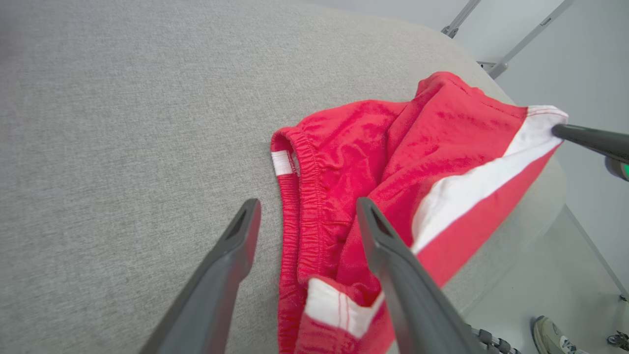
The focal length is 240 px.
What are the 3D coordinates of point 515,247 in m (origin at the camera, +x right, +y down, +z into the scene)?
(0.251, 0.074, 0.291)

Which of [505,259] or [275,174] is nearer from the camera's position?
[275,174]

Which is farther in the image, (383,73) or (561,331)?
(561,331)

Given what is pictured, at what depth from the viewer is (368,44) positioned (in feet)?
1.208

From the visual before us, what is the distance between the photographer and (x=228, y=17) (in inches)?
10.80

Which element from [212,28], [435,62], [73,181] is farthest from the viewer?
[435,62]

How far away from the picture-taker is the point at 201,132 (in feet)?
0.611

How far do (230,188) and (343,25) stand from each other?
0.344 m

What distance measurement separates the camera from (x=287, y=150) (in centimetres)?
19.9

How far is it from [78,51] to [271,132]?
165 mm

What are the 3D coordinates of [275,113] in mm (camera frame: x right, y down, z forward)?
(-36, -69, 222)

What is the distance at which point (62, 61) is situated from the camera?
0.172m

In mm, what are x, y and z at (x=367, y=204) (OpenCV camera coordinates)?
(22, 7, 97)

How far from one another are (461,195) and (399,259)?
109mm

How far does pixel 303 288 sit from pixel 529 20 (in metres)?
1.596

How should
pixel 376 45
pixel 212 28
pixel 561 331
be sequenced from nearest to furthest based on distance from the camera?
pixel 212 28, pixel 376 45, pixel 561 331

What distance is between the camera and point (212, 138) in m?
0.187

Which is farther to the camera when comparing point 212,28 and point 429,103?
point 212,28

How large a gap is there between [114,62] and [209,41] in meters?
0.089

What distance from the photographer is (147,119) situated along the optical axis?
0.175 metres

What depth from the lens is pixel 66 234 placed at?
0.425 ft

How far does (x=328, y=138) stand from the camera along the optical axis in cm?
20.8

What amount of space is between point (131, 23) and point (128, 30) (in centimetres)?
1.1
